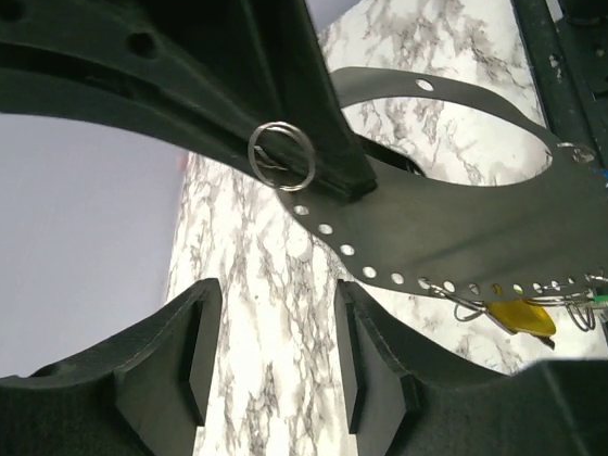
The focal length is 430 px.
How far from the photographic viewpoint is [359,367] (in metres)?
0.114

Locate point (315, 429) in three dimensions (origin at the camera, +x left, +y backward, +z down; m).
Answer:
(-0.013, -0.477, 0.229)

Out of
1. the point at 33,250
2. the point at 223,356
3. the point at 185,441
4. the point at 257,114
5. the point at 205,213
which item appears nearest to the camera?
the point at 185,441

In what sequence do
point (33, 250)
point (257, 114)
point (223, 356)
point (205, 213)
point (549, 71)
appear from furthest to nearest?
1. point (205, 213)
2. point (33, 250)
3. point (223, 356)
4. point (549, 71)
5. point (257, 114)

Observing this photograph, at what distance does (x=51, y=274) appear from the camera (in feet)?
2.348

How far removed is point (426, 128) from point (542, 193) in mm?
347

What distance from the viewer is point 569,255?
0.172 meters

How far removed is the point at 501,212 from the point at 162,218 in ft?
2.731

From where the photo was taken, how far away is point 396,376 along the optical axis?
72 mm

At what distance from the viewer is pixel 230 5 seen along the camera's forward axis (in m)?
0.143

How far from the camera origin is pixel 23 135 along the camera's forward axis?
2.451 feet

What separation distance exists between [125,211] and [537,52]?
74.2 centimetres

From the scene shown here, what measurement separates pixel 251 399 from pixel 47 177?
543 millimetres

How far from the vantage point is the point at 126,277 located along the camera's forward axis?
2.662 ft

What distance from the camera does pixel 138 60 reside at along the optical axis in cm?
12.3

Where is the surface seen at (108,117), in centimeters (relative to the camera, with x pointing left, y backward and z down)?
(6.6, -14.2, -3.7)

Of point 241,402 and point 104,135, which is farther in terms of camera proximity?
point 104,135

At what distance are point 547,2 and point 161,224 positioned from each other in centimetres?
75.4

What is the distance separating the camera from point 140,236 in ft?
2.818

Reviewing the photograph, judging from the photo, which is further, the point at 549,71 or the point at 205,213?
the point at 205,213

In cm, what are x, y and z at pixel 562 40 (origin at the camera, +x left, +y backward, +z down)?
(-25.9, -42.9, -18.7)

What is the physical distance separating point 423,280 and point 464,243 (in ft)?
0.083

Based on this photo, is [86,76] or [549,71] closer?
[86,76]
